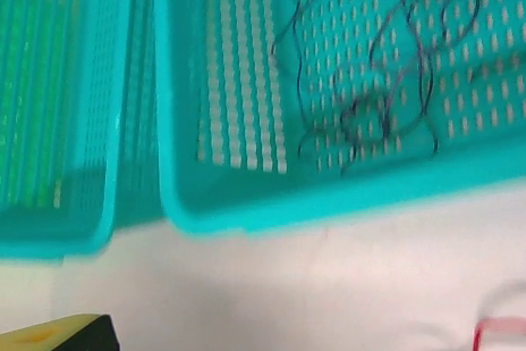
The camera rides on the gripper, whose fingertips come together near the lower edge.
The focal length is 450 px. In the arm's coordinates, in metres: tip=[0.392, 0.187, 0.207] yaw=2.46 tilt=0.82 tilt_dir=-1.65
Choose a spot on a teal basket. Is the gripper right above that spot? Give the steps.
Teal basket: pixel (367, 57)
Where the gripper would land: (502, 290)
Error right in the picture ≈ -0.079 m
Error up in the picture ≈ 0.160 m
Picture right, in the arm's axes = (cos(yaw), sin(yaw)) = (cos(2.46), sin(2.46)) = (-0.777, 0.630)
Picture up, in the arm's axes = (-sin(yaw), cos(yaw)) = (-0.630, -0.777)
Move = error right × picture right + error up × picture up = -0.079 × (-0.777, 0.630) + 0.160 × (-0.630, -0.777) = (-0.039, -0.174) m
Target = tip + move = (0.392, 0.187) + (-0.039, -0.174) = (0.353, 0.013) m
Length of the move = √((-0.039)² + (-0.174)²) = 0.178 m
Lined up (within 0.02 m)? 0.178 ≥ 0.02, so no
